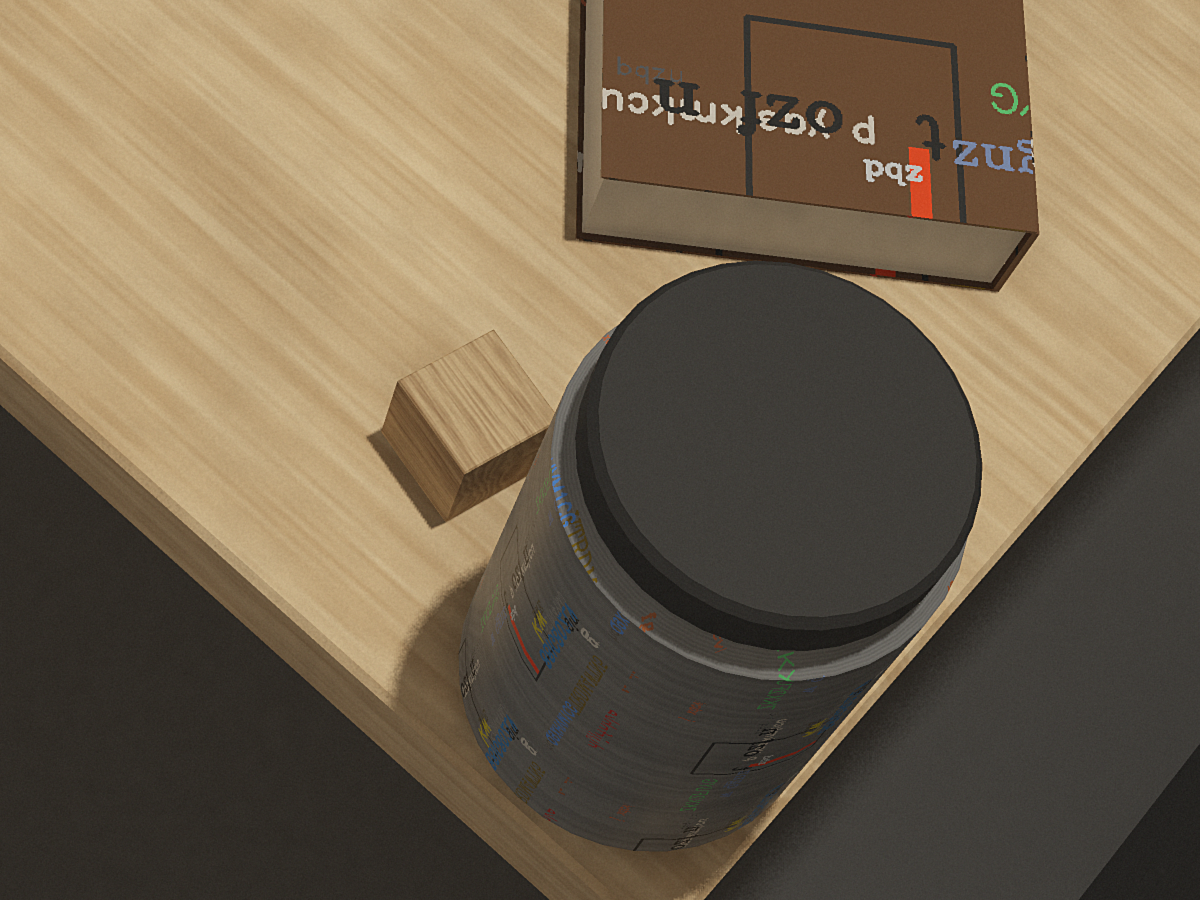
1. Measure the jar seen at 717,553 to the surface at 506,832, straight line. Measure in cm.
15.2 centimetres.
2. Range to the block seen at 467,424 in cm?
64.5 centimetres.
3. closer one? the jar seen at 717,553 / the surface at 725,890
The jar seen at 717,553.
